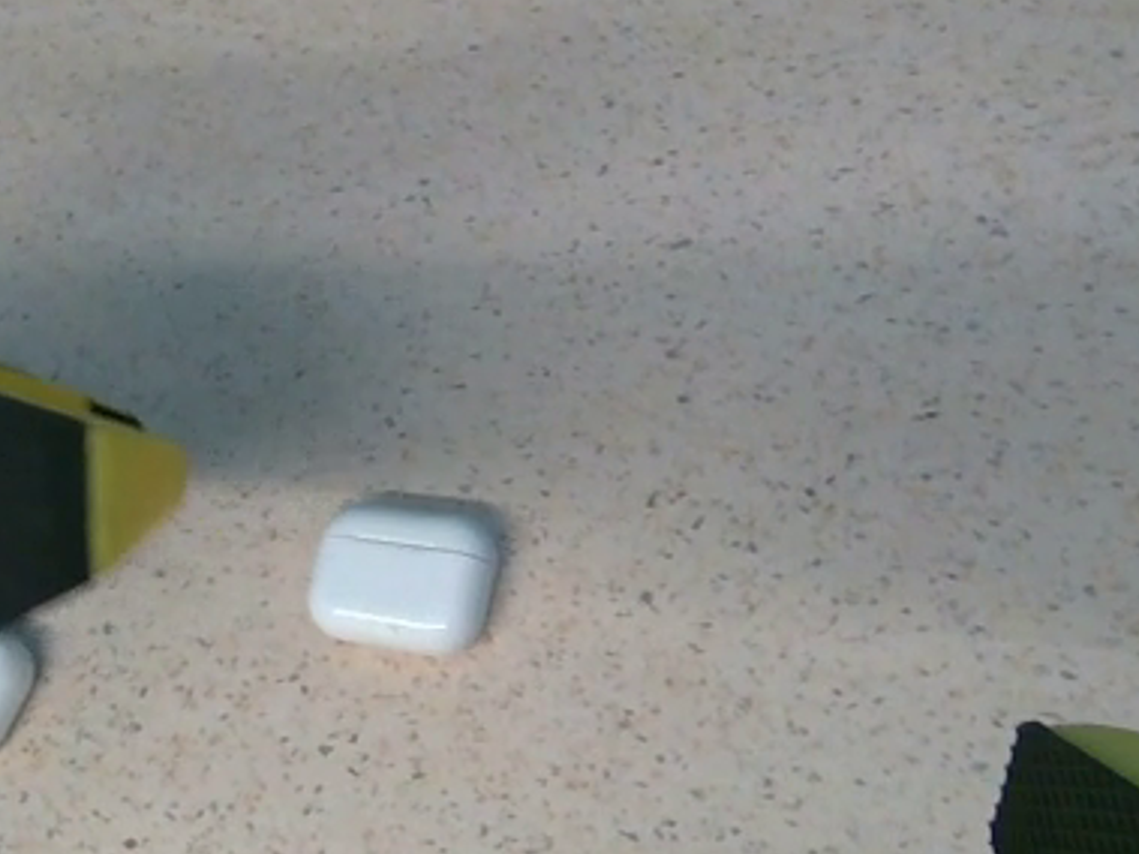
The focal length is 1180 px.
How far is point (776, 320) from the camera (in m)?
0.388
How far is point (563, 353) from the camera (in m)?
0.409
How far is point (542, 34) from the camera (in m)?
0.489
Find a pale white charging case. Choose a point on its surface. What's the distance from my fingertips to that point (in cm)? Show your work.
Where the fingertips would meet: at (424, 786), depth ≈ 9.3 cm
Pale white charging case: at (407, 563), depth ≈ 36.7 cm
Ahead = object depth - fingertip depth = 36.7 - 9.3 = 27.4 cm
Right of the fingertips ≈ -0.1 cm
Down from the fingertips ≈ 3.2 cm
Straight-line distance = √(ahead² + right² + down²) = √(27.4² + (-0.1)² + 3.2²) = 27.6 cm
